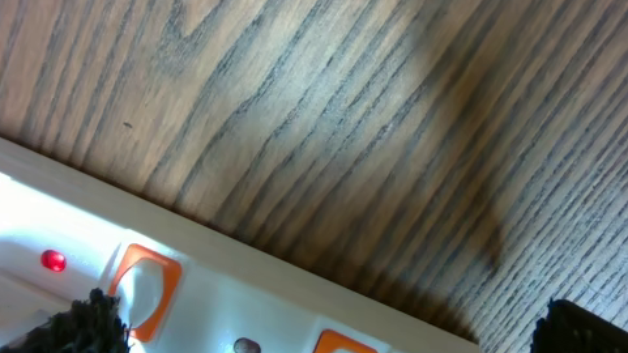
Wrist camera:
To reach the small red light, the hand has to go left.
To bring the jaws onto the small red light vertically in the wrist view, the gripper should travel 4 millimetres up.
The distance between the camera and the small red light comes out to 107 millimetres.
